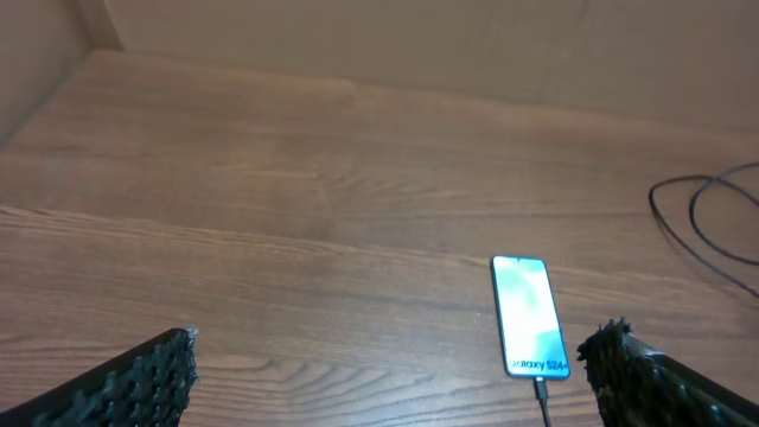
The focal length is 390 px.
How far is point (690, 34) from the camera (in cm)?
65.2
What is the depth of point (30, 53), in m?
0.618
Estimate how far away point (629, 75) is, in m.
0.715
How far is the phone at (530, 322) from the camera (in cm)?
50.6
